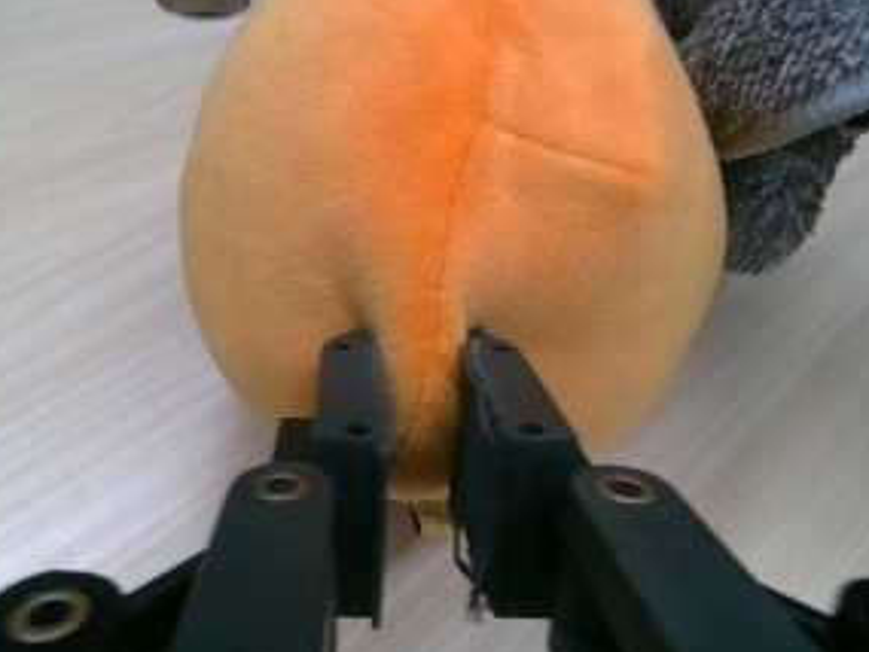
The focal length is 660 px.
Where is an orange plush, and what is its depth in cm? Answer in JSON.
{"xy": [452, 169], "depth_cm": 10.0}
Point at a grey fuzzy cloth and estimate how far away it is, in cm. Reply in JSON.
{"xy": [794, 53], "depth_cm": 12.2}
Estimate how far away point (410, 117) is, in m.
0.09
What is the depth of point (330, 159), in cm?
9.6
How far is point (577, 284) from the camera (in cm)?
9.9
